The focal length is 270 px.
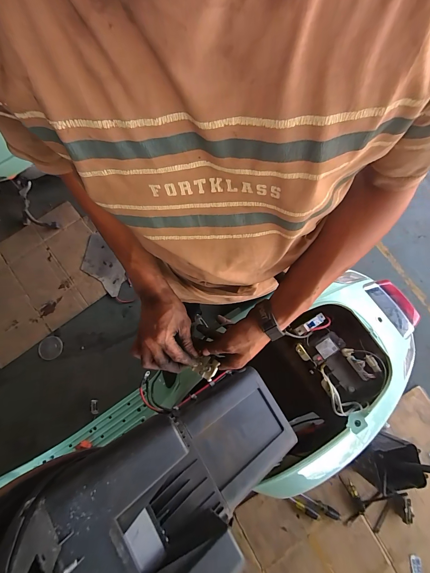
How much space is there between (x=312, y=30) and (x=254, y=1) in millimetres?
32

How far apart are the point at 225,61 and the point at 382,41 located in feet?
0.264

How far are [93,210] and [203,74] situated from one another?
0.303 metres

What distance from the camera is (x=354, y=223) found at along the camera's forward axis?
343 mm

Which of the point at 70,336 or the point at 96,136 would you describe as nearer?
the point at 96,136

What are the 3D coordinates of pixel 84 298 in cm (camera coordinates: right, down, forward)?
(-69.7, 6.2, 144.5)

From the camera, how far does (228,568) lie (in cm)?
37.2

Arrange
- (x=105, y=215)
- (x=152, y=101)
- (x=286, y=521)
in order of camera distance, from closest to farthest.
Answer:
1. (x=152, y=101)
2. (x=105, y=215)
3. (x=286, y=521)

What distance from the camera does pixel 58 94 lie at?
178 mm

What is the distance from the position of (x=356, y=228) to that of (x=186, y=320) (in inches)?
10.88

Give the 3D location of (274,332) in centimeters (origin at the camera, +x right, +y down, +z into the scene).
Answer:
(8.7, 6.8, 39.5)

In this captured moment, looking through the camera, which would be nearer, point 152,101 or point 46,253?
point 152,101

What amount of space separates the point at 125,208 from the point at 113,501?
372mm

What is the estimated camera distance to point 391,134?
0.194 metres

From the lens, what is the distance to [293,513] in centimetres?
119.6

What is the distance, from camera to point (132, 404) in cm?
96.5

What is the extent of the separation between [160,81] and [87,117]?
6.0cm

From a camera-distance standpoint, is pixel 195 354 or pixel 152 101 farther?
pixel 195 354

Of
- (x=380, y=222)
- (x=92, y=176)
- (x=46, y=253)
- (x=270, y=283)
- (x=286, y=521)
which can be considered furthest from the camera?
(x=46, y=253)

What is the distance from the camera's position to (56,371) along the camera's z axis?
1.364 m

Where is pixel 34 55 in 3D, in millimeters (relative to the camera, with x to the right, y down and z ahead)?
(-108, -139, 163)

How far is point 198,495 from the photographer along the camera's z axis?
467mm

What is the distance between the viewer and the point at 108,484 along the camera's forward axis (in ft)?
1.175
